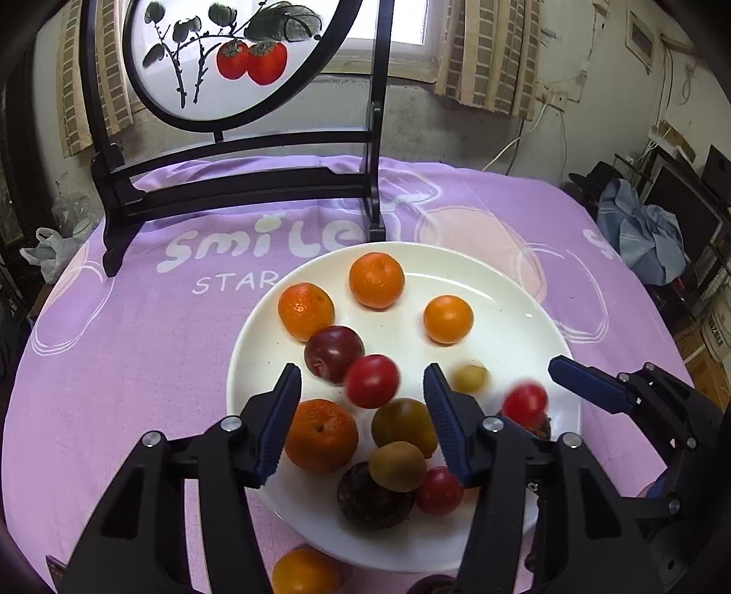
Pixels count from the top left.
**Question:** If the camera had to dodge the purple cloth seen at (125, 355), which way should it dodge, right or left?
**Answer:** Right

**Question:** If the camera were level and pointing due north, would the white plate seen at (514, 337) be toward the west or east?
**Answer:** East

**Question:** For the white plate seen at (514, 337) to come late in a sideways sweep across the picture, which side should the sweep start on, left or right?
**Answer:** Left

